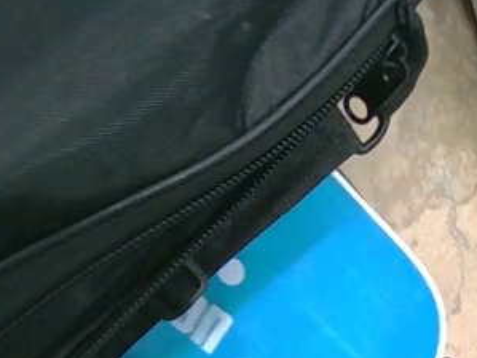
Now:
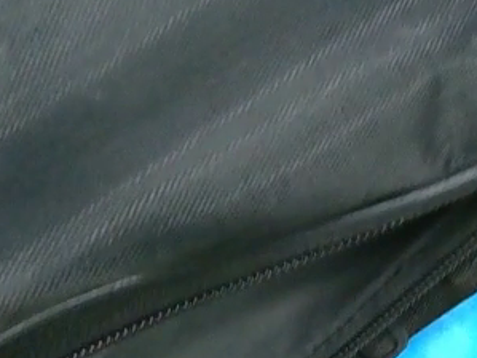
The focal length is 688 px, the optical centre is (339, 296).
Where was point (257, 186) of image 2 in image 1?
moved
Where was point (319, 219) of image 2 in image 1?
moved
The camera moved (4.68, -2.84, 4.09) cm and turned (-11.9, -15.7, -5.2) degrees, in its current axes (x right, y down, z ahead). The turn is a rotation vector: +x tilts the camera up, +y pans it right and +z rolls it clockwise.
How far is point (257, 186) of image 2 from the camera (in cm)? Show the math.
Match in image 1: it moved, so can't triangulate
Depth ~ 11.7 cm
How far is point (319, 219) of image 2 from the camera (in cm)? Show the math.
Match in image 1: it moved, so can't triangulate
Depth ~ 12.2 cm
